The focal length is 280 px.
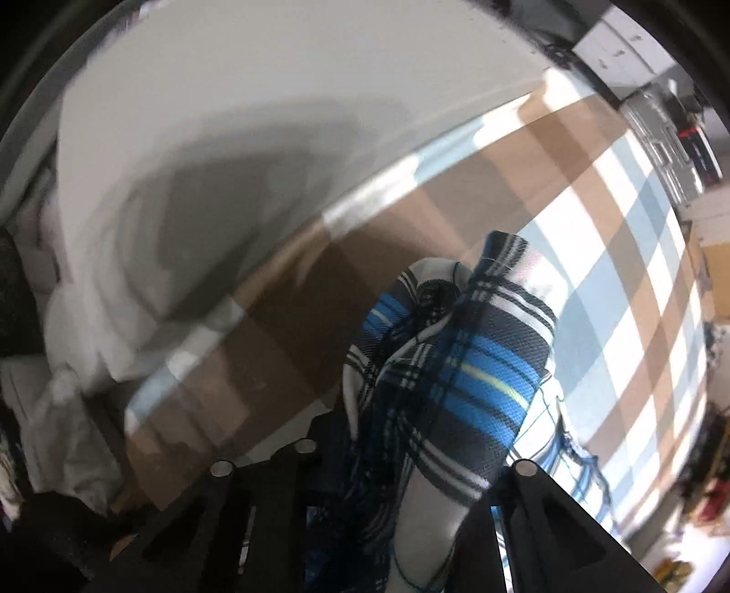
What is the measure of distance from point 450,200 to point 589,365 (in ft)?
0.66

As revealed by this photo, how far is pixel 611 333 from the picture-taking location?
0.689 feet

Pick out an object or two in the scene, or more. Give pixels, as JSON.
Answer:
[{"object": "white pillow", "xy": [255, 137]}, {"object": "garment", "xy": [469, 387]}, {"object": "checked cover", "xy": [630, 282]}]

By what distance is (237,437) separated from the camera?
0.568ft

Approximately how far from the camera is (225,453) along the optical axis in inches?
6.75

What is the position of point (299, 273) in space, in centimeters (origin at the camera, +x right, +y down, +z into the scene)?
(-4.9, -2.6, 17.8)

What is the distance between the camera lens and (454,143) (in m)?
0.18

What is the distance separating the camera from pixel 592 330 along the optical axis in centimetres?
20.7

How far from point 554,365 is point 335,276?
0.622 ft

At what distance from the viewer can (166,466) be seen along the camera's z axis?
0.540 ft

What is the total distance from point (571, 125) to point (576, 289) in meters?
0.20

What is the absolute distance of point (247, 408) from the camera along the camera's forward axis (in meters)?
0.17

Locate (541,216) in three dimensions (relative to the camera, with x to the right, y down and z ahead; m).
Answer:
(0.142, -0.083, 0.198)

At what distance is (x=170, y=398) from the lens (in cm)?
16.7

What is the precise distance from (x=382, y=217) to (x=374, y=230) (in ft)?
0.04
